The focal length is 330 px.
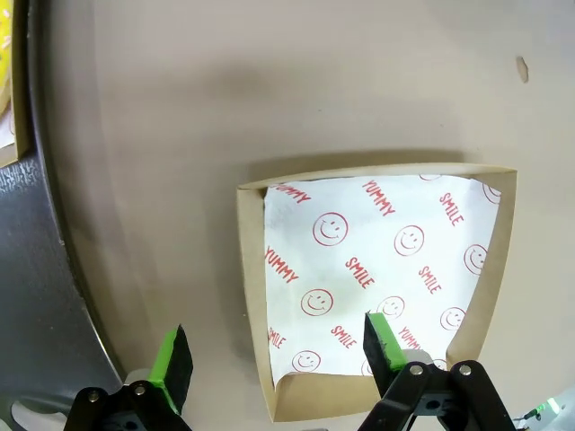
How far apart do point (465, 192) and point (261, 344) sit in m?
0.13

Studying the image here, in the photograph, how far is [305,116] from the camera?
0.15m

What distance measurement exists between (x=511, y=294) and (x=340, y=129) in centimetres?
17.7

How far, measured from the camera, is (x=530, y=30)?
132mm

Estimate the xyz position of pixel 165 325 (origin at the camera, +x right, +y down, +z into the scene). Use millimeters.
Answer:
(-69, 62, 180)

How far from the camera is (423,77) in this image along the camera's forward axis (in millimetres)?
142

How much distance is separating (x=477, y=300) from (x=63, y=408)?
33.1cm

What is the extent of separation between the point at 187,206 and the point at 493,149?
0.17 m

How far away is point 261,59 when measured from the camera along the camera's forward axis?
5.36 inches

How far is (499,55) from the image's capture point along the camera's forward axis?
13.8cm

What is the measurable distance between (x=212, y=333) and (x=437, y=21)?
0.21 metres

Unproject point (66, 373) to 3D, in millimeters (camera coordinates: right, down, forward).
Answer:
(-162, 114, 189)

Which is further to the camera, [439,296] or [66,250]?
[439,296]

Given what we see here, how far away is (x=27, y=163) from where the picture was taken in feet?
0.45

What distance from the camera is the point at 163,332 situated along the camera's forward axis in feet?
0.60

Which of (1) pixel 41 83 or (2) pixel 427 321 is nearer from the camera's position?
(1) pixel 41 83

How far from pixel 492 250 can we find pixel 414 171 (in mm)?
70

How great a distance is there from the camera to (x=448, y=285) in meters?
0.17

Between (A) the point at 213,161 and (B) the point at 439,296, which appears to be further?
(B) the point at 439,296

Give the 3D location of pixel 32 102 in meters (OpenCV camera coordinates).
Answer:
(-0.112, -0.053, 0.109)

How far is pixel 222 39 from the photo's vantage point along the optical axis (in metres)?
0.13
